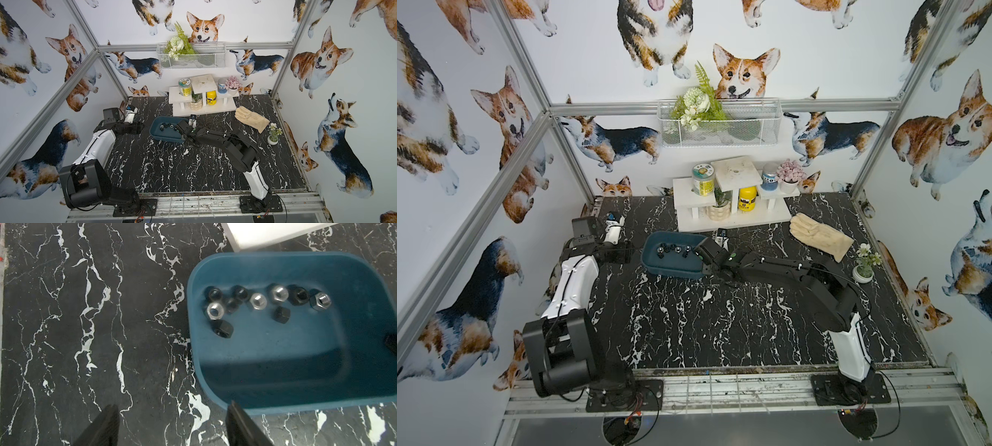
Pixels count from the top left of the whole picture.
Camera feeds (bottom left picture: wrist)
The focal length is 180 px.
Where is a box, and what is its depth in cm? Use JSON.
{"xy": [283, 356], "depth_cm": 25.1}
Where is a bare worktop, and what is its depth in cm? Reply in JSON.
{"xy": [90, 323], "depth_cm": 24.9}
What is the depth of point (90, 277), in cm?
26.8
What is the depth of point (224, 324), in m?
0.24
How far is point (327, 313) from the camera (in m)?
0.27
